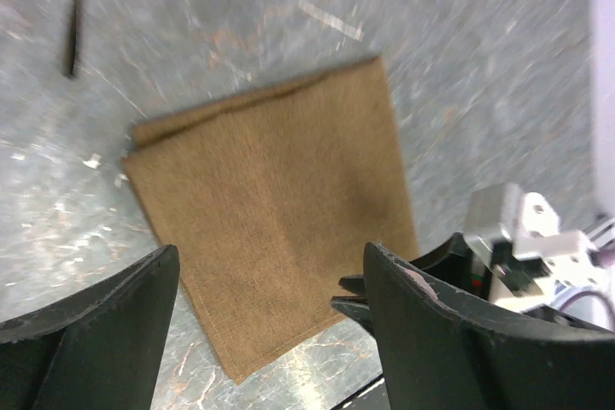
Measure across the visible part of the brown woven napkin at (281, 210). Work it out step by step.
True size ≈ 24.3 cm
Opposite edges: (247, 94), (317, 332)
Apparent size = √((317 - 247)² + (332 - 94)²) = 248 px
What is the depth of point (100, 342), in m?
0.081
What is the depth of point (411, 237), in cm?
40.9
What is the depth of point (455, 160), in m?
0.416
